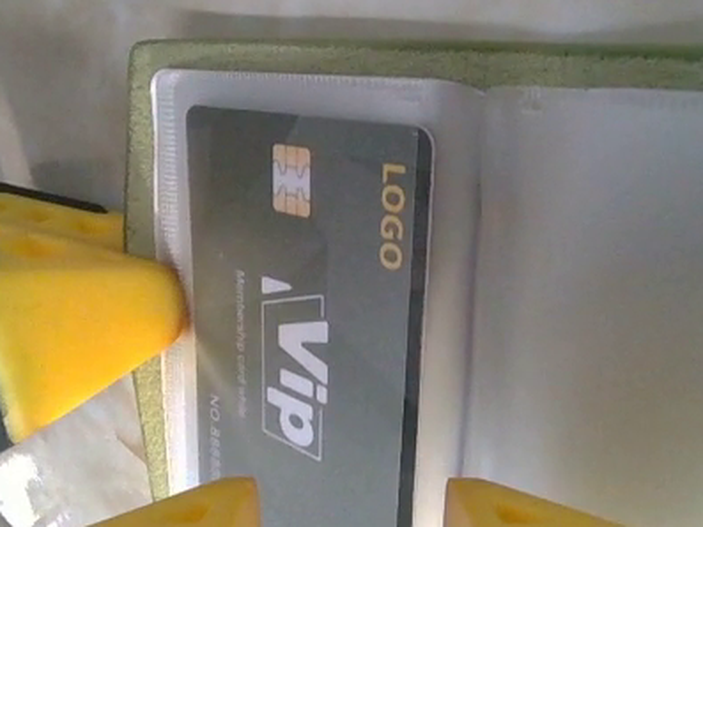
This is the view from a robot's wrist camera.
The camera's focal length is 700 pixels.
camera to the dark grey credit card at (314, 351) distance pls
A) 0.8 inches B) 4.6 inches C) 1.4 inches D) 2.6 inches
B) 4.6 inches
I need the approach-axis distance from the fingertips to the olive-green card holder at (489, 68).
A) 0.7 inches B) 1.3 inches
B) 1.3 inches
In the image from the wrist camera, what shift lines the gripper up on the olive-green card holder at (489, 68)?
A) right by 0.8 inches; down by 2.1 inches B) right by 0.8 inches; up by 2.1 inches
B) right by 0.8 inches; up by 2.1 inches
